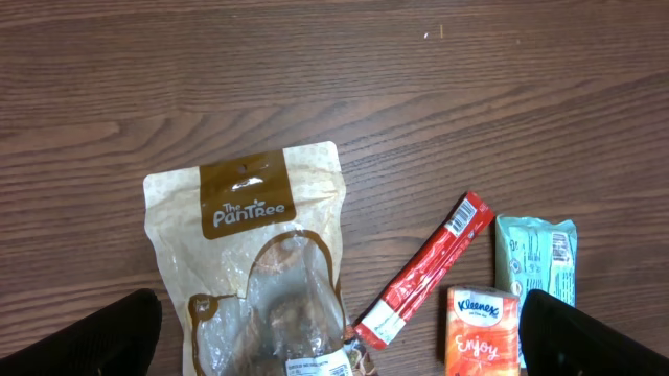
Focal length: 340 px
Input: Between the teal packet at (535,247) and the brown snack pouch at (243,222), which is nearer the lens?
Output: brown snack pouch
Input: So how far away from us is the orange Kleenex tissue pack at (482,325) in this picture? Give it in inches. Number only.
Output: 10.5
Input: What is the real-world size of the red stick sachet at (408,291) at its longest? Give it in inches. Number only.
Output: 6.2
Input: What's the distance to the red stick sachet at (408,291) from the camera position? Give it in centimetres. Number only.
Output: 28.6
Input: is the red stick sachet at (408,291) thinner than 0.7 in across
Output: no
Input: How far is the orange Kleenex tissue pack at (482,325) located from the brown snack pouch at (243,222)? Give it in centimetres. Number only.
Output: 20.3
